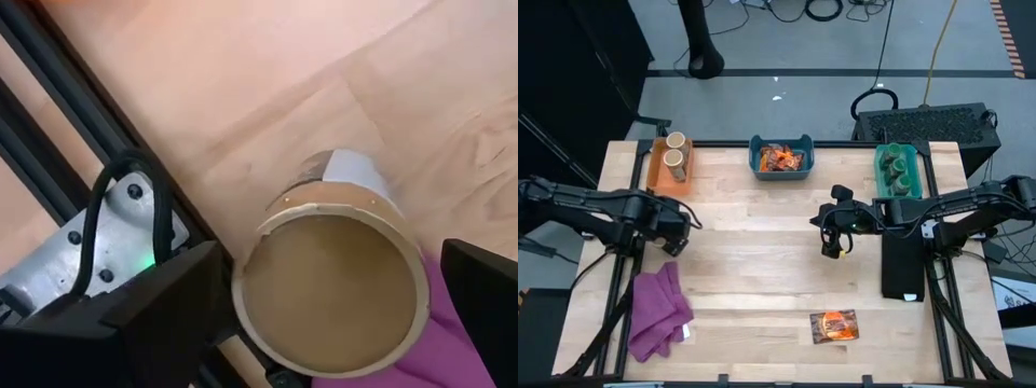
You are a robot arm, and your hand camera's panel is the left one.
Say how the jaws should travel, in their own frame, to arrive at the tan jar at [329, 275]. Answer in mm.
I'd say 1 mm to the right, 2 mm down and 6 mm back.
